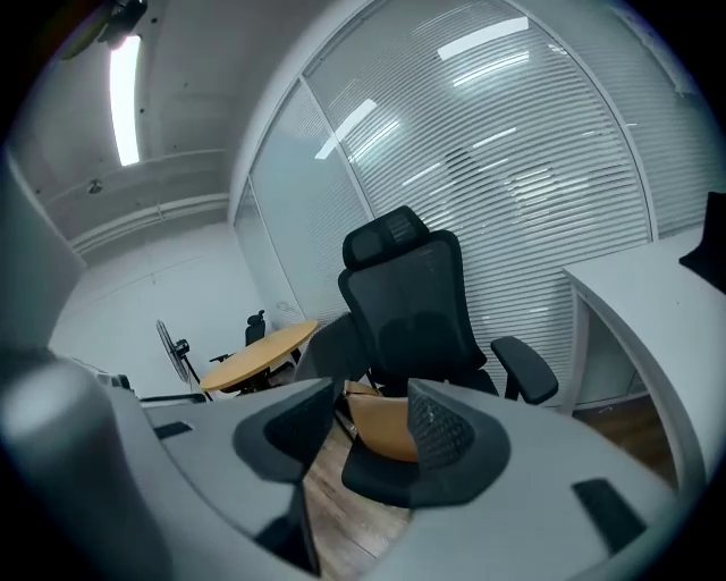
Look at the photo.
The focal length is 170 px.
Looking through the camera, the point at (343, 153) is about 0.720 m away.
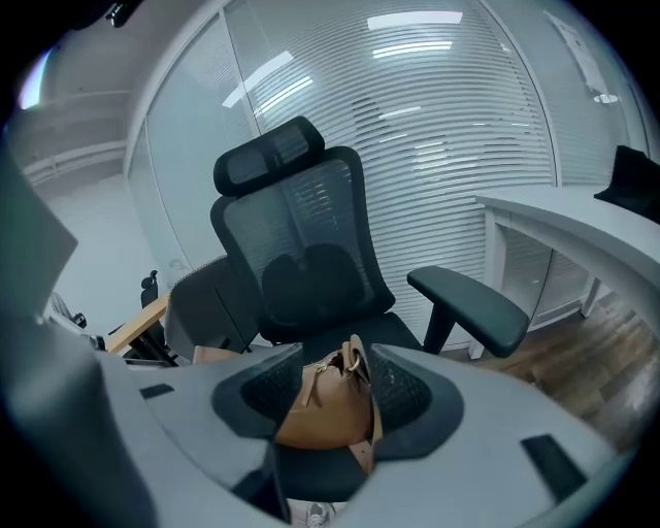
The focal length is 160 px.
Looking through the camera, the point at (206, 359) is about 0.194 m away.
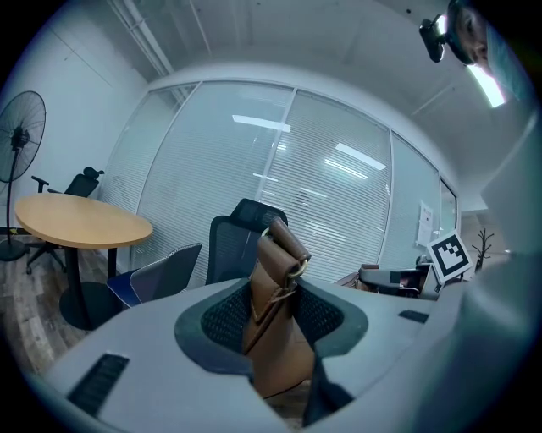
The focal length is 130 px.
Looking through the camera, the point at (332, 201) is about 0.878 m away.
